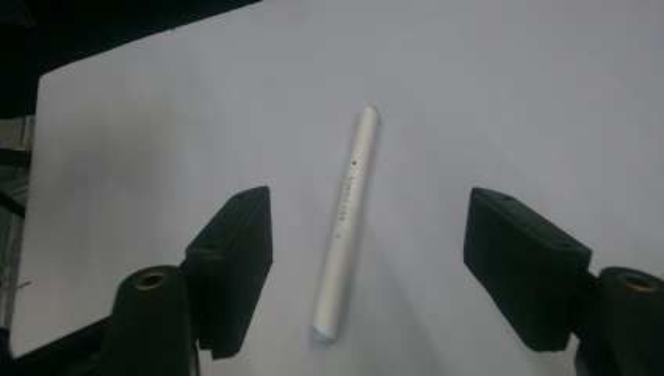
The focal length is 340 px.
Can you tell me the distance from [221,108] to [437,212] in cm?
17.5

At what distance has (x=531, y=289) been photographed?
7.3 centimetres

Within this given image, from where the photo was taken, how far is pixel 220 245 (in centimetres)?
6.9

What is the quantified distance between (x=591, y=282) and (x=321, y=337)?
12.8 cm

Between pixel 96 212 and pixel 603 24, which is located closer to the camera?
pixel 96 212

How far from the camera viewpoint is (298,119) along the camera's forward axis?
246mm

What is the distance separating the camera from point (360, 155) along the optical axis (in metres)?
0.21

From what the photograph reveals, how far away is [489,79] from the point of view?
24.9 centimetres

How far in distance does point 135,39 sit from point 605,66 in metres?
0.40

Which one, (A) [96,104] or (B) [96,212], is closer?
(B) [96,212]

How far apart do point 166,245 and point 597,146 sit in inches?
10.75

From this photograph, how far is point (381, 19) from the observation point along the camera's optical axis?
0.972 ft

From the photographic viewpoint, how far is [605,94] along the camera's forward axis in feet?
0.76

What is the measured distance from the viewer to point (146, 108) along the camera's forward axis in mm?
268

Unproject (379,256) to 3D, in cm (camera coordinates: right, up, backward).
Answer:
(2.7, -3.8, -18.9)

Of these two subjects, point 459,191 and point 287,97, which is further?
point 287,97

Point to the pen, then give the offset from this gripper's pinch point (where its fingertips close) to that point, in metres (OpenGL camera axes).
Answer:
(345, 220), offset (-0.001, -0.012, -0.080)

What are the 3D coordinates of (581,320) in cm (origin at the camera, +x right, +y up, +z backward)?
(4.9, -2.6, -6.6)
